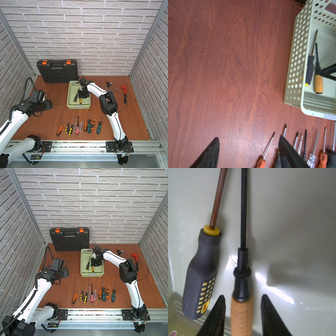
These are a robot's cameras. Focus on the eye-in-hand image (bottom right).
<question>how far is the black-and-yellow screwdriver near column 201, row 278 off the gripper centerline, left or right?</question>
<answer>4 centimeters to the left</answer>
